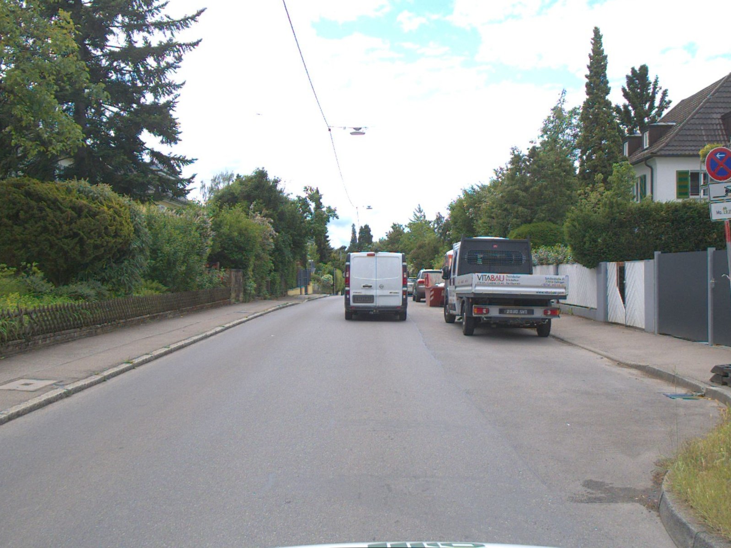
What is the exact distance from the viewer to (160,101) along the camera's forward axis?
3092cm

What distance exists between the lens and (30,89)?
1628cm

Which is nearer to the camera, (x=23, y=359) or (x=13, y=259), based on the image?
(x=23, y=359)

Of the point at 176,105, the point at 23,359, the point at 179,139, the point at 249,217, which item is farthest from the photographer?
the point at 249,217

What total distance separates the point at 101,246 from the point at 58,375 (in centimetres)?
806

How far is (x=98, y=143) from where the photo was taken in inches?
1065

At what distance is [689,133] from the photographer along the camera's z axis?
36.8 meters

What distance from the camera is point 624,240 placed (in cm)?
1946

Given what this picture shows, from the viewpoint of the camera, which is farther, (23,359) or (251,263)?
(251,263)

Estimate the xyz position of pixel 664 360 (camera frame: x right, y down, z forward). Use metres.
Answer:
(4.61, 1.28, 11.25)

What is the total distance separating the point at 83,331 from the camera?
48.1 ft

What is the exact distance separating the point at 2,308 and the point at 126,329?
3.65 metres

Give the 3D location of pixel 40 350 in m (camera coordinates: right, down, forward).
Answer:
(-5.37, 1.21, 12.40)

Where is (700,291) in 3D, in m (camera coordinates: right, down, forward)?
(6.35, 0.32, 13.81)

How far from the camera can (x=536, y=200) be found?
109 ft

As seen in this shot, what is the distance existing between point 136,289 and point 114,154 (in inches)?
370

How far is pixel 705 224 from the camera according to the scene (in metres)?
19.5

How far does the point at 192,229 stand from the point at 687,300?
15439 millimetres

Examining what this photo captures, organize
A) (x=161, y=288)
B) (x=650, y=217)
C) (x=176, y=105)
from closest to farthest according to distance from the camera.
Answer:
(x=650, y=217), (x=161, y=288), (x=176, y=105)

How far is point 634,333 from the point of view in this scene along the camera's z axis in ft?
51.5

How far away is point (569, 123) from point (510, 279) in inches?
1379

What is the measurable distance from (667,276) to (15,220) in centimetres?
1457

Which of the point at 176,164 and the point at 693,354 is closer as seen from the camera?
the point at 693,354
